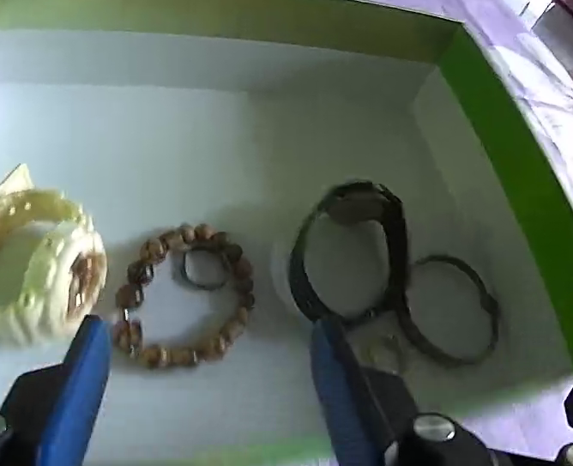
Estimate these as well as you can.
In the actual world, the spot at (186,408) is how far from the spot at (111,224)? Close to 86 millimetres.
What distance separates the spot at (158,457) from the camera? 178 millimetres from the camera.
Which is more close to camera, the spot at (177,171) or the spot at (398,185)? Going with the spot at (177,171).
